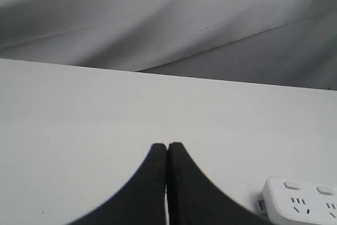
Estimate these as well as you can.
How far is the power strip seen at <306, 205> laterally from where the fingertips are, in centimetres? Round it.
Right 16 cm
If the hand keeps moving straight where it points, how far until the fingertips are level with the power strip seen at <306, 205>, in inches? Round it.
6 in
